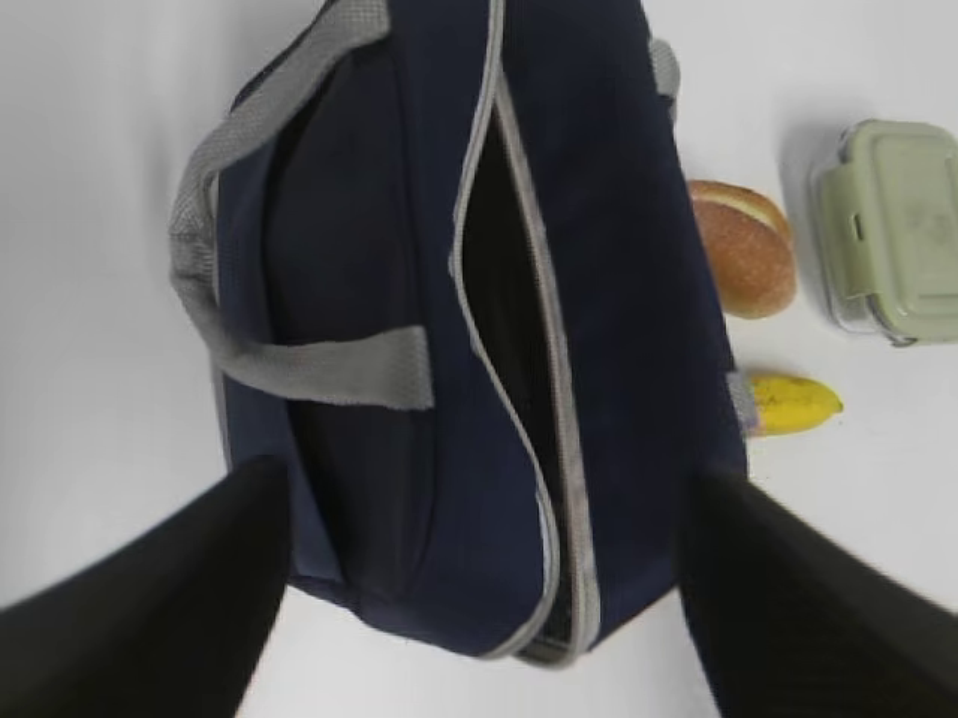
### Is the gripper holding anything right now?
No, its fingers are wide apart and nothing is gripped between them.

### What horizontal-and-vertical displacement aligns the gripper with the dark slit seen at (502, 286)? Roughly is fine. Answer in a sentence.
Lining the jaws up with the dark slit seen at (502, 286) requires a translation of 0 centimeters to the right and 2 centimeters up.

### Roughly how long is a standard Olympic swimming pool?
50 metres

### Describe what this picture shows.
A navy bag with grey straps and a partly open zip lies on a white surface, with a bread roll, a yellow banana-like item and a pale green lidded container to its right, and two dark blurry gripper fingers at the bottom.

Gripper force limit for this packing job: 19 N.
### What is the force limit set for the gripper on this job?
19 N

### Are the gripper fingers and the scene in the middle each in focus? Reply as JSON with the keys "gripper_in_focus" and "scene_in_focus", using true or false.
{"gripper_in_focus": false, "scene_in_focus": true}

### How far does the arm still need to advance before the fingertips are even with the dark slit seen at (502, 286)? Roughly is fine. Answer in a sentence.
The along-axis distance from the fingertips to the dark slit seen at (502, 286) works out to 6 centimeters.

